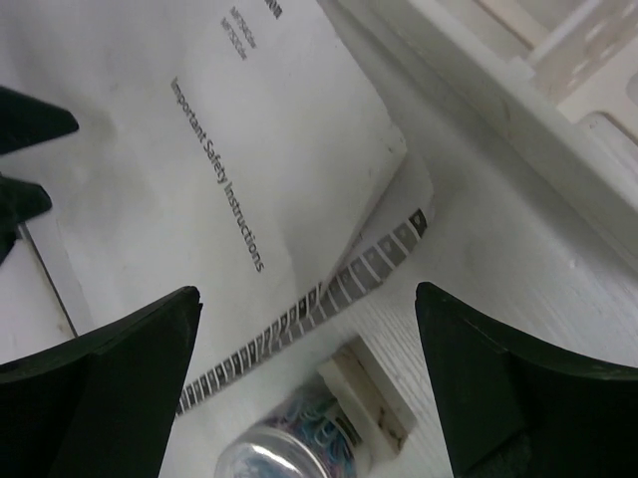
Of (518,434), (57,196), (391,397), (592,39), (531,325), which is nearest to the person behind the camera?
(518,434)

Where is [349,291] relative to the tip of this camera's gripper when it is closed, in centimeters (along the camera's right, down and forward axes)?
(1.7, 0.1, 1.1)

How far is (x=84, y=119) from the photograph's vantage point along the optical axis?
292 millimetres

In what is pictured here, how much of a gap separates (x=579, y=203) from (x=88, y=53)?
1.058 ft

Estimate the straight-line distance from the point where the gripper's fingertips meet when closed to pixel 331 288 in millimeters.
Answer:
16

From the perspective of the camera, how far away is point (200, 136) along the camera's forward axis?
0.24 m

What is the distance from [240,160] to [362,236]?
10.5 centimetres

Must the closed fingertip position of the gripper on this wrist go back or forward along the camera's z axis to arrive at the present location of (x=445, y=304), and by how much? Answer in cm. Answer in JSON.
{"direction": "back", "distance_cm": 3.2}

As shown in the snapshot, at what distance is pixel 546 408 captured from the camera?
6.3 cm

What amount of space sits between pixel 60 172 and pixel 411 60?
0.29m

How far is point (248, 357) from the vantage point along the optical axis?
0.20 meters

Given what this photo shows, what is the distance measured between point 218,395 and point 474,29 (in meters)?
0.24

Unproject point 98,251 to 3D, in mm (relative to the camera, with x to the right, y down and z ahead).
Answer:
(-170, 7, 298)

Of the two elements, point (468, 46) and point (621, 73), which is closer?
point (468, 46)

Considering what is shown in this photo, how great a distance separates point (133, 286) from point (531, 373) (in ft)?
0.90

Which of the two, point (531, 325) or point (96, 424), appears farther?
point (531, 325)

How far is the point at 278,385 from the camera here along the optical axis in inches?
8.99

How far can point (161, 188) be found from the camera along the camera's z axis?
259mm

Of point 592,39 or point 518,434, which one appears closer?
point 518,434

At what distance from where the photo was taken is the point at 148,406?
0.343 feet

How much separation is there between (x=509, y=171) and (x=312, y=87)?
0.10m

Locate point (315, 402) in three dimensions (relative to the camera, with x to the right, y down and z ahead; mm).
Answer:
(-3, 83, 202)

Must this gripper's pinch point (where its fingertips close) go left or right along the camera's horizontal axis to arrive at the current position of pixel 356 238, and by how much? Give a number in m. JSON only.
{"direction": "right", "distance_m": 0.019}

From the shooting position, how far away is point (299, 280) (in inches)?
7.09

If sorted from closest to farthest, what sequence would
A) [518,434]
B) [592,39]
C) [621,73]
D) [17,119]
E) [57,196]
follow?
1. [518,434]
2. [592,39]
3. [621,73]
4. [17,119]
5. [57,196]

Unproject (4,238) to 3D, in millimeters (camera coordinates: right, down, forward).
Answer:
(-287, -3, 353)

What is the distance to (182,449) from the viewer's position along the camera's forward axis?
0.27 metres
